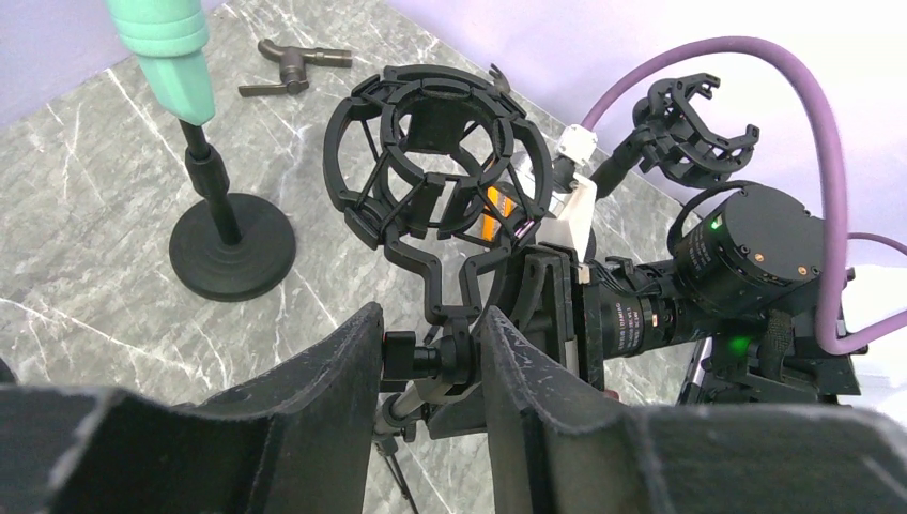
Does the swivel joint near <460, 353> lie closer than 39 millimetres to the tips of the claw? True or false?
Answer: true
